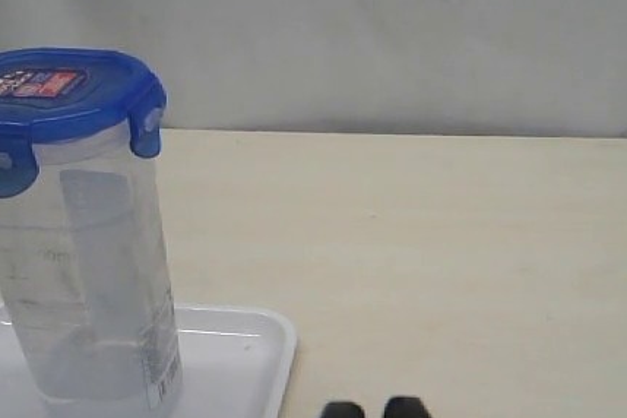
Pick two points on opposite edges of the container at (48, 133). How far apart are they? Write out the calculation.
Real span ≈ 18.3 cm
Edge pixels: (16, 51), (173, 405)
Apparent span = √((173 - 16)² + (405 - 51)²) = 387 px
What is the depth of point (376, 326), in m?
0.453
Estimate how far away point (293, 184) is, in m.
0.616
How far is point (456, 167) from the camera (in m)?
0.652
